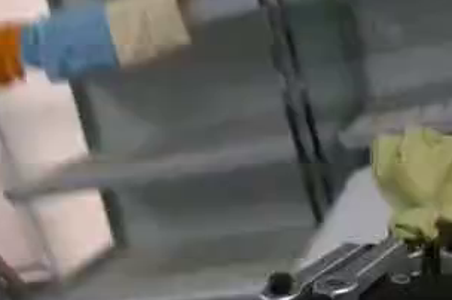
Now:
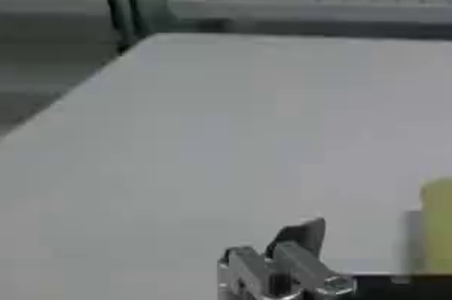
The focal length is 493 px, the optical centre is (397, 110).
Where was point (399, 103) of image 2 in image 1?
out of view
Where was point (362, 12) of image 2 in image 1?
out of view
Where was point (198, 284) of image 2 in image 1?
out of view
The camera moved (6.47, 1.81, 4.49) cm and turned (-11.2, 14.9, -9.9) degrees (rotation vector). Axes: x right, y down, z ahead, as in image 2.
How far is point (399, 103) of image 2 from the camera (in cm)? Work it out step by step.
Same point in image 1: out of view, so can't triangulate
Estimated depth ≈ 44.4 cm
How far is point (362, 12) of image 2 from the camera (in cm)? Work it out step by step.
Same point in image 1: out of view, so can't triangulate
Estimated depth ≈ 104.3 cm
